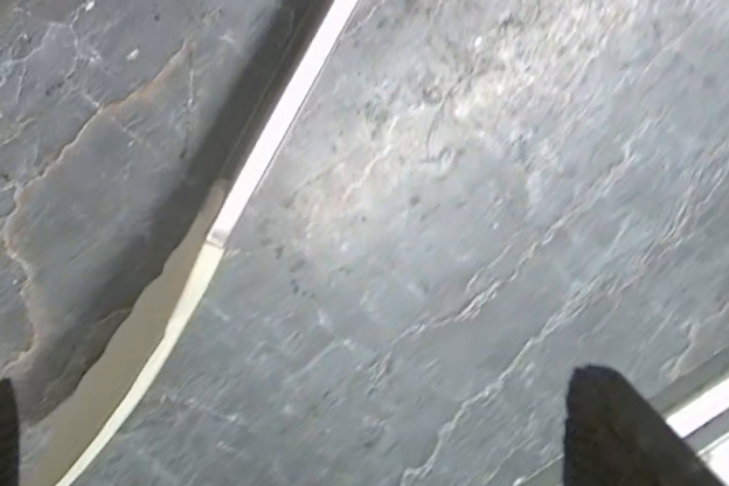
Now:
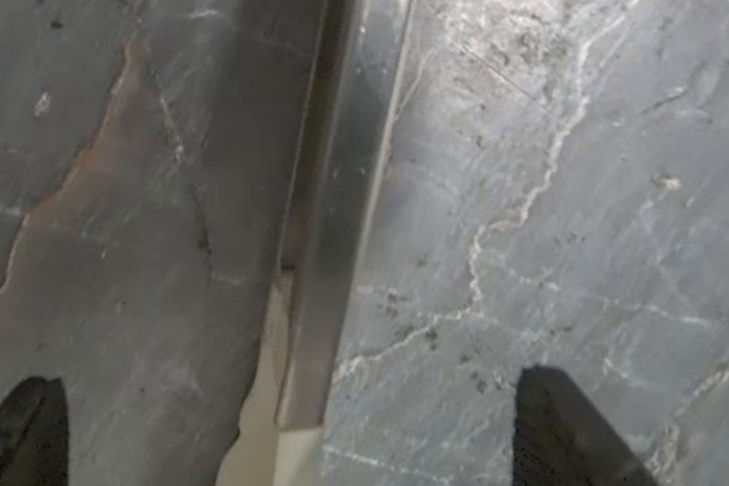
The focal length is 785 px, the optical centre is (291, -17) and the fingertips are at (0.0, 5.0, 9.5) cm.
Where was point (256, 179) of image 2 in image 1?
[222, 130]
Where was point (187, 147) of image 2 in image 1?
[194, 101]
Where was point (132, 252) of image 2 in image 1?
[145, 147]
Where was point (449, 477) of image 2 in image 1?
[262, 341]
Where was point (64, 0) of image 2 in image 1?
[165, 8]
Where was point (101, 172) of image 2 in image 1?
[147, 99]
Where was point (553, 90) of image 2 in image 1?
[375, 135]
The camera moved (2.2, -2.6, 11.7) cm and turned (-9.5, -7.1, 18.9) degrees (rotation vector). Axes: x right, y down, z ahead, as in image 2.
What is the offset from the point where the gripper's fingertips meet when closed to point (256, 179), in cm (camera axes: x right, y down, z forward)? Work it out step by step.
Match in image 1: (222, 130)
Lens distortion: small
Without the rotation = (222, 130) rotated by (9.5, 7.1, -18.9) degrees = (348, -1)
Parallax in y = -1 − 179 = -180 px
Pixels from centre = -1 − (-17) = 16 px
Depth = (focal length × move down − pixels from centre × move ahead) ÷ parallax = (785 × (-2.6) − 16 × 11.7) ÷ (-180) = (-2041 − 187.2) ÷ (-180) = -2228.2 ÷ (-180) = 12.4 cm
Right of the camera ≈ -0.5 cm
Down from the camera ≈ 2.9 cm
From the fingertips = (right, down, depth) − fingertips = (-0.5, 2.9, 12.4) − (0.0, 5.0, 9.5) = (-0.5, -2.1, 2.9) cm
Is that point where the fingertips would close? no
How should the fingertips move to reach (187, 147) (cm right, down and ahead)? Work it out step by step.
Match in image 1: (194, 101)
Lens distortion: small
Without the rotation = (194, 101) rotated by (9.5, 7.1, -18.9) degrees = (312, -19)
Parallax in y = -19 − 147 = -166 px
Pixels from centre = -19 − (-17) = -2 px
Depth = (focal length × move down − pixels from centre × move ahead) ÷ parallax = (785 × (-2.6) − (-2) × 11.7) ÷ (-166) = (-2041 − (-23.4)) ÷ (-166) = -2017.6 ÷ (-166) = 12.2 cm
Right of the camera = (x − centre x) × depth ÷ focal length = (187 − 291) × 12.2 ÷ 785 = -1.6 cm
Down from the camera = (y − centre y) × depth ÷ focal length = (147 − (-17)) × 12.2 ÷ 785 = 2.5 cm
From the fingertips = (right, down, depth) − fingertips = (-1.6, 2.5, 12.2) − (0.0, 5.0, 9.5) = (-1.6, -2.5, 2.7) cm
Is that point where the fingertips would close? no
